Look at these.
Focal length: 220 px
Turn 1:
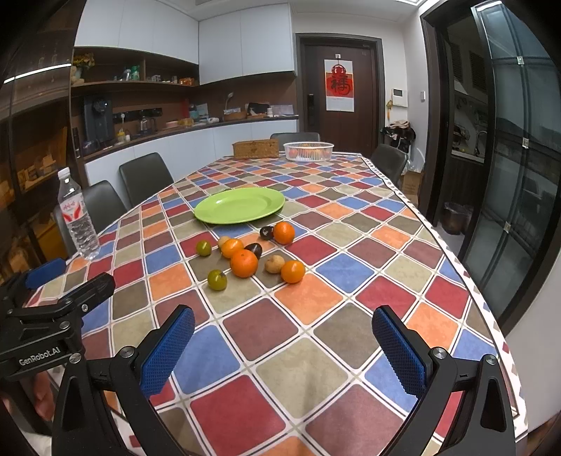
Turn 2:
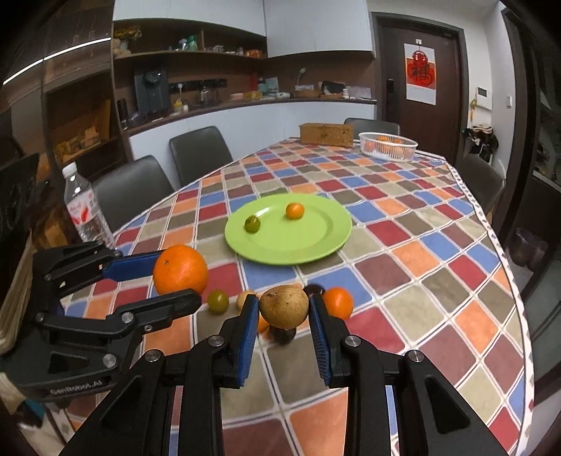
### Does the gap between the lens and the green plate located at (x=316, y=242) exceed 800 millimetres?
no

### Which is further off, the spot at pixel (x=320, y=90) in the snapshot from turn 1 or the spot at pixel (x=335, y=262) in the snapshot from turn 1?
The more distant is the spot at pixel (x=320, y=90) in the snapshot from turn 1.

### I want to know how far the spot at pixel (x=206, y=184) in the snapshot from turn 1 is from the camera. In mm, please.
The depth is 754 millimetres.

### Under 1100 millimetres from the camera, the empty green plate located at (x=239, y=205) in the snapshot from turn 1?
yes

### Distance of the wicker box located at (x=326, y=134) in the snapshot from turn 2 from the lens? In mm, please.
The wicker box located at (x=326, y=134) in the snapshot from turn 2 sits about 910 millimetres away.

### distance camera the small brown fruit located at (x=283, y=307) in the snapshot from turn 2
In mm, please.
Depth: 111 millimetres.

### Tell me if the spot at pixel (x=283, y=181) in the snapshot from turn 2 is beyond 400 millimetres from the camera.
yes

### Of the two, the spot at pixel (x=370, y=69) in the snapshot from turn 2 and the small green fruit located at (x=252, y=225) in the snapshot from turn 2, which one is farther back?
Farther: the spot at pixel (x=370, y=69) in the snapshot from turn 2

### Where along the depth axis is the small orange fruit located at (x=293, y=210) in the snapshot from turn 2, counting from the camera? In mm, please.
Approximately 394 millimetres.

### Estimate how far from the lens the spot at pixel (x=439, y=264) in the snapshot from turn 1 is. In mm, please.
The depth is 305 millimetres.

